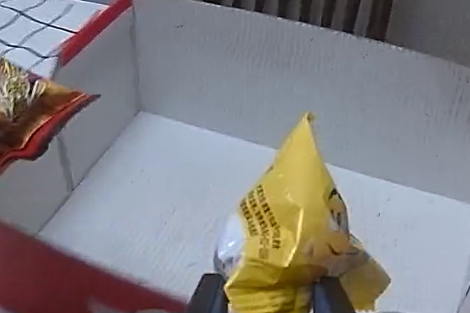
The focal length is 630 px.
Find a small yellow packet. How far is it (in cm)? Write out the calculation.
Pixel: (287, 237)
Edge pixels: (215, 269), (345, 207)
Apparent size = √((345 − 215)² + (269 − 207)²) = 144 px
Physical size ≈ 3.5 cm
Distance from the camera = focal length × physical size / apparent size = 630 × 3.5 / 144 = 15.3 cm
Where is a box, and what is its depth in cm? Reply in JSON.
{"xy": [97, 229], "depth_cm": 39.7}
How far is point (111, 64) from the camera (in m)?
0.425
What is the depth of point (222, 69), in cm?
43.6
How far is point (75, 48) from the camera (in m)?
0.375
